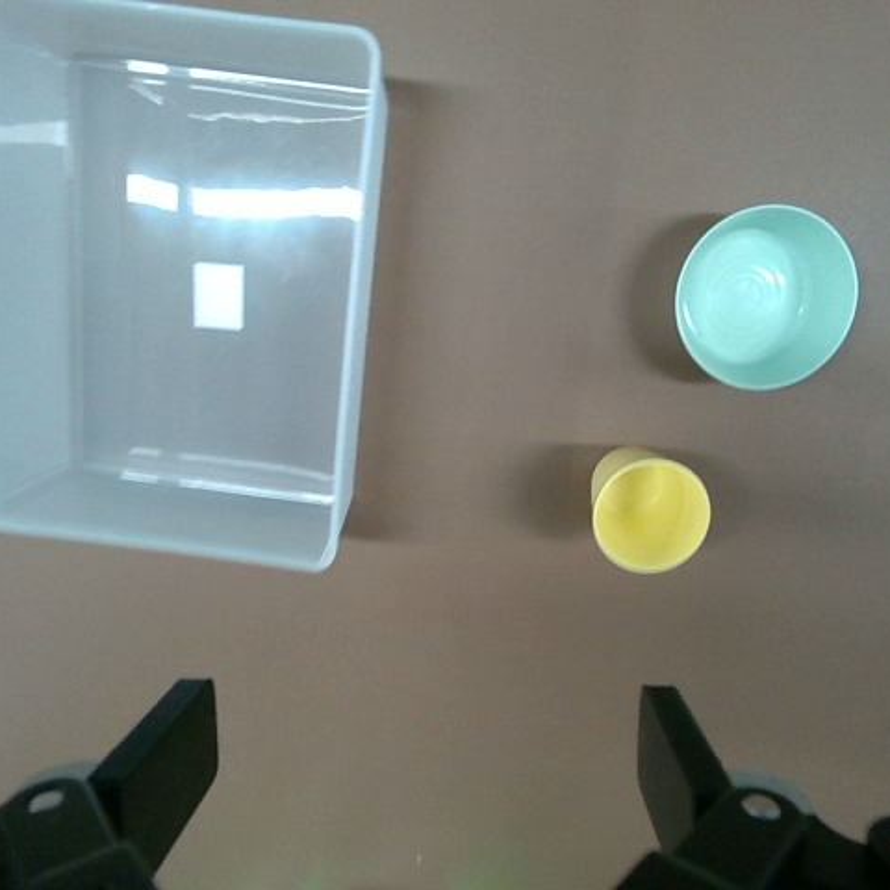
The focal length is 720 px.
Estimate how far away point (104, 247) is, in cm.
51.7
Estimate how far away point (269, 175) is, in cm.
50.2
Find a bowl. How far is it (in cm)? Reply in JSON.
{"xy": [768, 288], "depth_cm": 51.2}
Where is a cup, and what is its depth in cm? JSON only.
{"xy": [651, 510], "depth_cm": 54.7}
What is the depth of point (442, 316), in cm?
52.3
